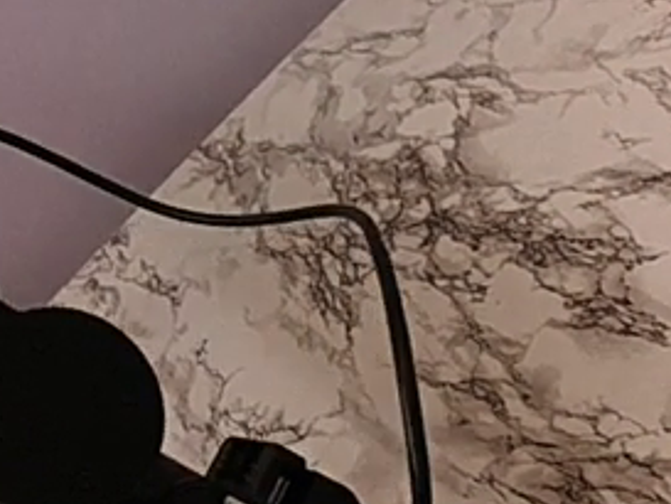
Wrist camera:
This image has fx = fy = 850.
**Question:** Camera-to-spot at pixel 247,20 range? Round it.
**Answer:** 89cm

**Question:** camera to the spot at pixel 399,165 distance pls
Round it.
**Answer:** 62cm

**Question:** What's the distance to the spot at pixel 618,379 from the camera position? Round it.
**Answer:** 40cm

**Question:** Estimate the camera's range to the spot at pixel 160,178. Round it.
**Answer:** 89cm

**Question:** How much is the distance from the spot at pixel 618,379 to the spot at pixel 537,293? Round it.
**Answer:** 8cm

**Question:** Can you tell how far the spot at pixel 537,293 is from the camera? Round it.
**Answer:** 47cm

